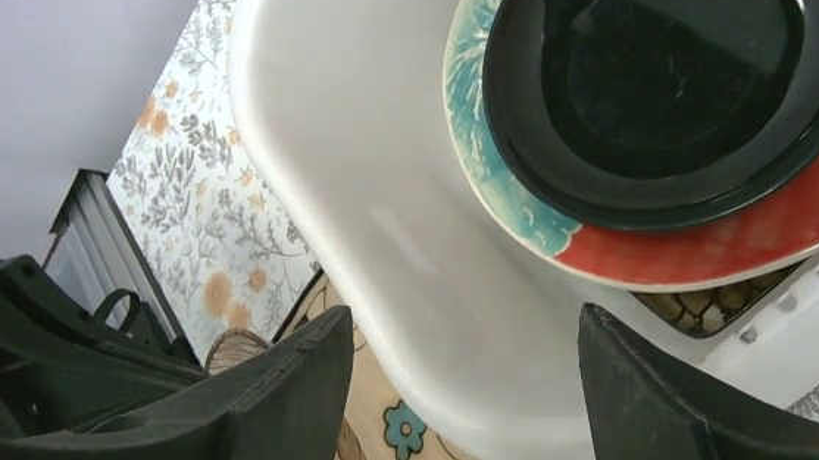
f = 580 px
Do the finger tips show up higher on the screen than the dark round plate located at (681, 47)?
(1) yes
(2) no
2
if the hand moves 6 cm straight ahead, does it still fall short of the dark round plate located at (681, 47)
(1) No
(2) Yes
2
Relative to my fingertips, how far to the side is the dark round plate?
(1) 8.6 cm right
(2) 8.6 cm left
1
